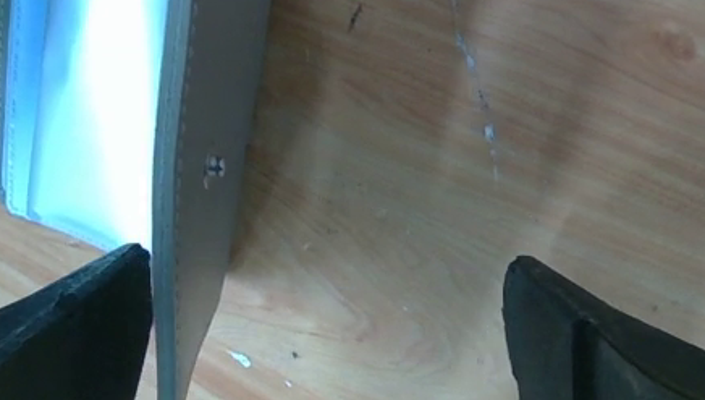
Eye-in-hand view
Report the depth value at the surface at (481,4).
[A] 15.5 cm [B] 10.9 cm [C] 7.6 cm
A

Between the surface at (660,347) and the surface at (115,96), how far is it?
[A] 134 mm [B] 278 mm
A

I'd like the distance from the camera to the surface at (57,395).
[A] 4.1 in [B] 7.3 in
A

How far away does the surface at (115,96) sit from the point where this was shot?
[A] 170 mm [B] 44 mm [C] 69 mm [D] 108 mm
A

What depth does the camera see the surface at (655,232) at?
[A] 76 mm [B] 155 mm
B

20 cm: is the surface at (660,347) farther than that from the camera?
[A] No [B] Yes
A

